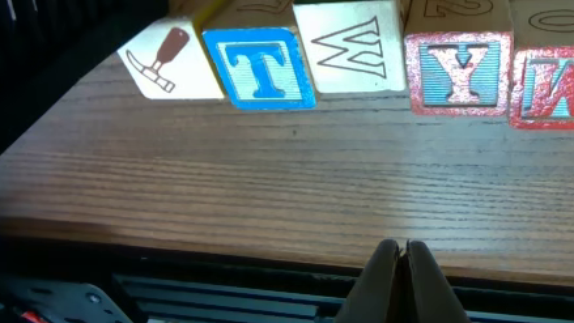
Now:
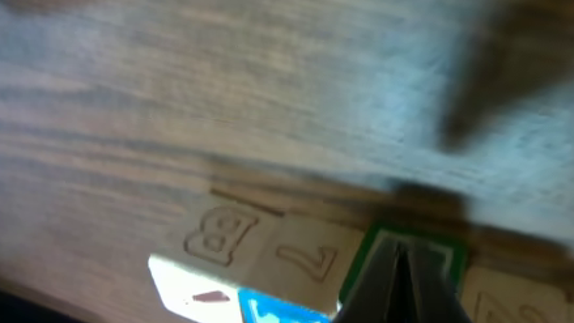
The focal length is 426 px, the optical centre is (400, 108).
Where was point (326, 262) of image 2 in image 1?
[282, 5]
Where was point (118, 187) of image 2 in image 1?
hidden
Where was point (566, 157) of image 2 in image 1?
out of view
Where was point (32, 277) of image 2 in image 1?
[32, 198]
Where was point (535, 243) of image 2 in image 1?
out of view
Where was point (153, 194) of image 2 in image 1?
hidden
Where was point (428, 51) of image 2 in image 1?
out of view
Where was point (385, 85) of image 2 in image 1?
out of view
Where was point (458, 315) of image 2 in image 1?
on the gripper
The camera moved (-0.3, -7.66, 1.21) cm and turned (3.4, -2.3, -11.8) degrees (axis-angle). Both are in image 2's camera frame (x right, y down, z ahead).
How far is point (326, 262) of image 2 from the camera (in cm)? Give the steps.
In image 1: (282, 5)
Lens distortion: small
With the camera's turn undone = (282, 5) rotated by (-3.4, 2.3, 11.8) degrees = (322, 12)
Parallax in y = 12 - 262 = -250 px
Pixels from centre = 12 - 108 = -96 px
Depth = (focal length * move down - pixels from centre * move ahead) / parallax = (426 * (-7.66) - (-96) * 1.21) / (-250) = (-3263.16 - (-116.16)) / (-250) = -3147 / (-250) = 12.6 cm
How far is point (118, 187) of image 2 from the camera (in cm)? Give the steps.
In image 1: hidden, so can't triangulate
Depth by eye ~ 16.5 cm
